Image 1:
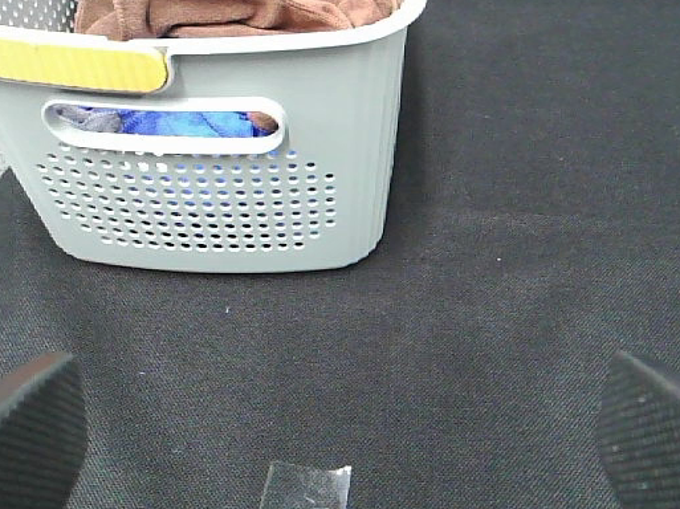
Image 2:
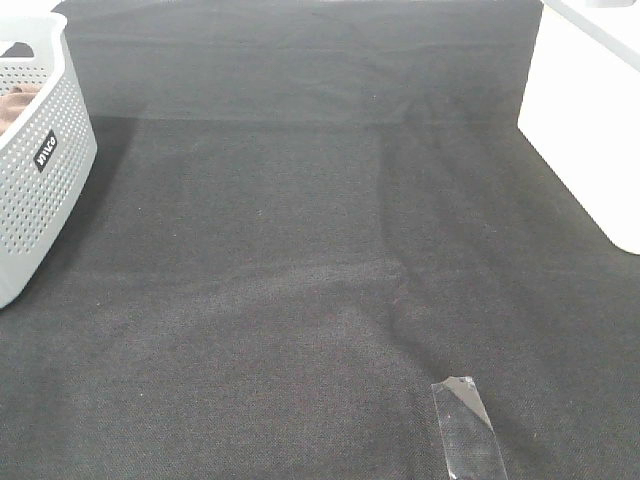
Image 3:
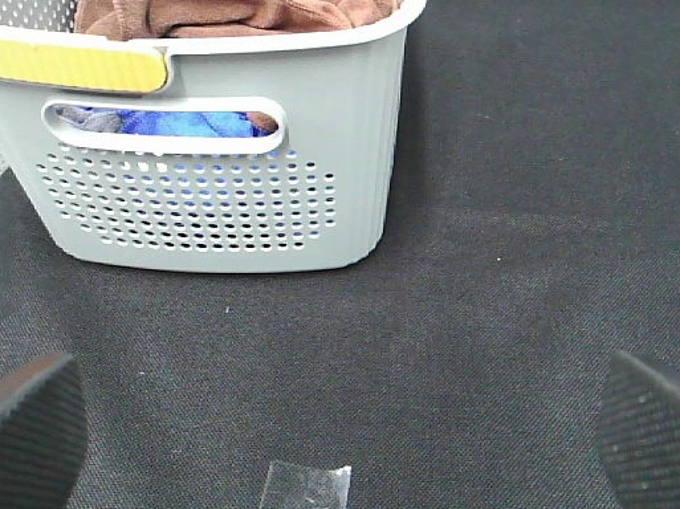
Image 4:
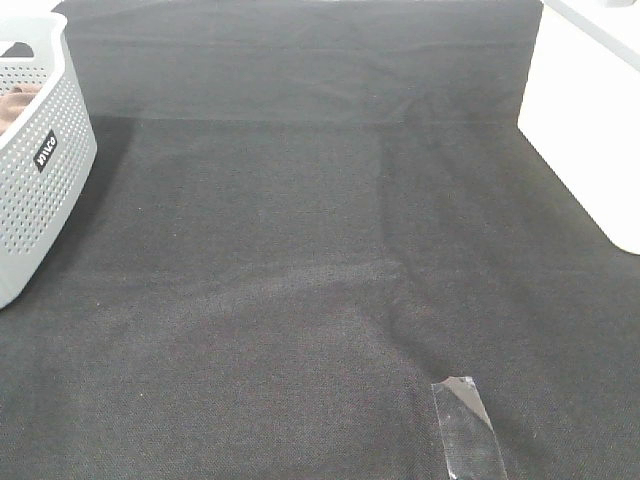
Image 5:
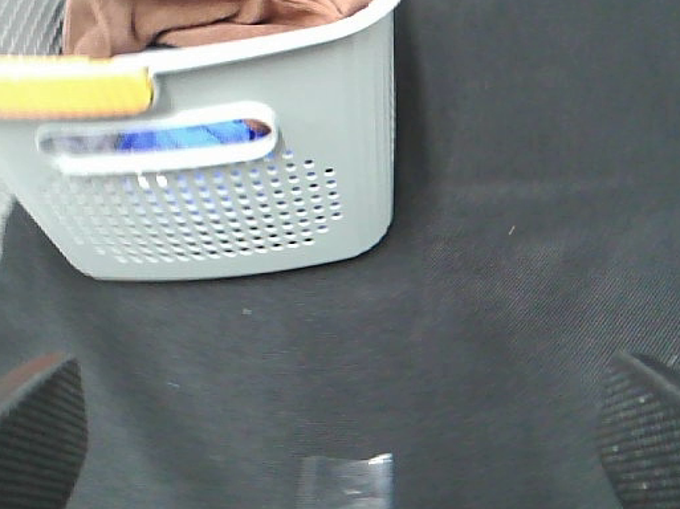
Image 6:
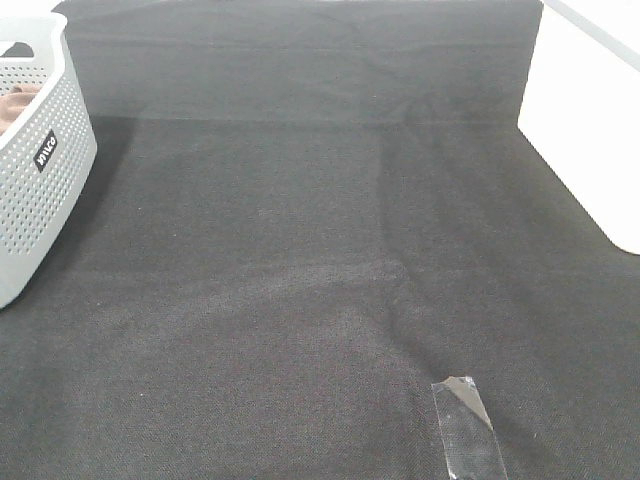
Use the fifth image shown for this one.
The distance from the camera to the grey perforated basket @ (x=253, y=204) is 0.375 m.
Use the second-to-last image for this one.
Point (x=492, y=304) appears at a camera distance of 0.407 m.
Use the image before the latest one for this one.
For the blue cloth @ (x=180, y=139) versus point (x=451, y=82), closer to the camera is the blue cloth @ (x=180, y=139).
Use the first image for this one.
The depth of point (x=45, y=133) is 0.342 m.
